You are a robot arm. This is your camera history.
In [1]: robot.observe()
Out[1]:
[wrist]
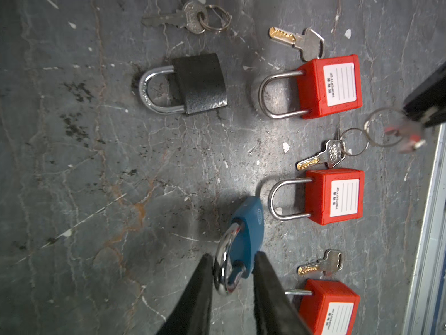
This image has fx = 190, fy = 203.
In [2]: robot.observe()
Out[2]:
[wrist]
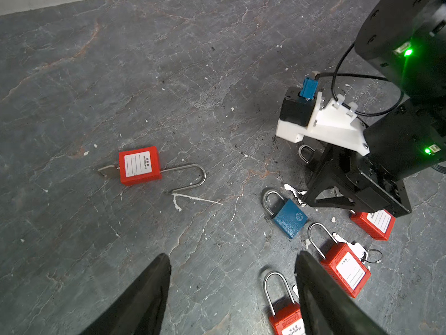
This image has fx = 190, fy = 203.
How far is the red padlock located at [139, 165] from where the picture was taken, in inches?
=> 9.6
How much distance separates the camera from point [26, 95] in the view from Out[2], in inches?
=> 10.9
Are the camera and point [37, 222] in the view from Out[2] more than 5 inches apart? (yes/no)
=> Yes.
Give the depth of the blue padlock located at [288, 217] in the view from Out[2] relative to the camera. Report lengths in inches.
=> 9.8
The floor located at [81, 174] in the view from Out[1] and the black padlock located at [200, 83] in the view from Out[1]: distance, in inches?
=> 3.3
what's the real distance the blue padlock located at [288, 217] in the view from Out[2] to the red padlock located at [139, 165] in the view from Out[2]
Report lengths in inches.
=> 8.0
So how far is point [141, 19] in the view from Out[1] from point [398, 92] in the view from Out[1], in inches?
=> 9.5
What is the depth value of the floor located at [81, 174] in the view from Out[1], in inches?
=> 4.4
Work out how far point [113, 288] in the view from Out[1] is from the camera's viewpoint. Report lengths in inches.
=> 4.9
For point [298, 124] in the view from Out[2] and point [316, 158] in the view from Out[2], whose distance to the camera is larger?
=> point [316, 158] in the view from Out[2]
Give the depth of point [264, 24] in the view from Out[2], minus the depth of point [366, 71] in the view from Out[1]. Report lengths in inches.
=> 7.9
